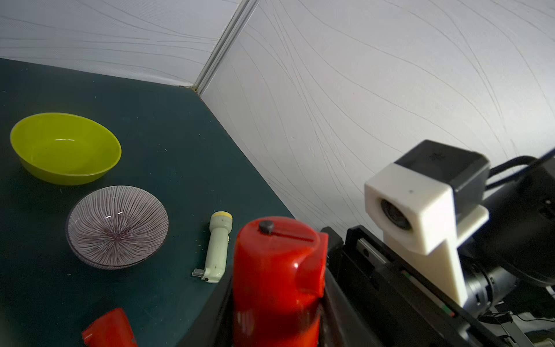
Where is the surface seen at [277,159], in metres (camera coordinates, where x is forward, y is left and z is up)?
(0.727, -0.011, 0.028)

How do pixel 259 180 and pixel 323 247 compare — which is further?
pixel 259 180

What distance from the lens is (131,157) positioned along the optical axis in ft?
1.278

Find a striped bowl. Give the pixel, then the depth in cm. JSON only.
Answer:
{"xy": [117, 225], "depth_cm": 29.1}

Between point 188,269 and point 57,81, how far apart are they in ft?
1.386

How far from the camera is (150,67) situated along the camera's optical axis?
56.5cm

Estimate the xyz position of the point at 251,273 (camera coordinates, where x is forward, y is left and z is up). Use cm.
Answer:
(6.9, 0.8, -3.5)

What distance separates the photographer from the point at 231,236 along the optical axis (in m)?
0.444

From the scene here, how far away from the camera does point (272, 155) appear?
0.730 meters

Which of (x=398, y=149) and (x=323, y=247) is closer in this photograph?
(x=323, y=247)

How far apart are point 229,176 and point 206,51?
1.409 feet

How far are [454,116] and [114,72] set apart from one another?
2.883 ft

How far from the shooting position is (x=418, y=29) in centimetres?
48.8

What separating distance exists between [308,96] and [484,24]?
0.426 metres

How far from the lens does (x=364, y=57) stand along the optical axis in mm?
550

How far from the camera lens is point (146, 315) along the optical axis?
26.7cm

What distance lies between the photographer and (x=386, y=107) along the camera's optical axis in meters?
0.555

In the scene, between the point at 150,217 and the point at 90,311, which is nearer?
the point at 90,311
